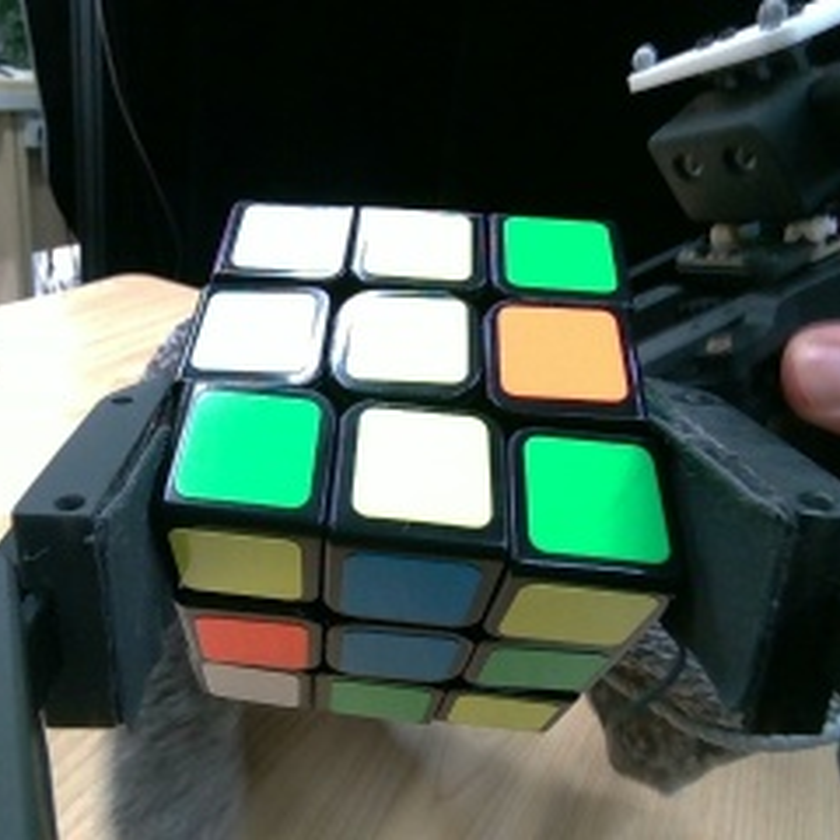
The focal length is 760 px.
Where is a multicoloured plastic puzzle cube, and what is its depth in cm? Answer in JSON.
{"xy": [414, 519], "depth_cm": 8.3}
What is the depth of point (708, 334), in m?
0.166
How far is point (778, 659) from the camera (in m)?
0.071
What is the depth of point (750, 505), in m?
0.072
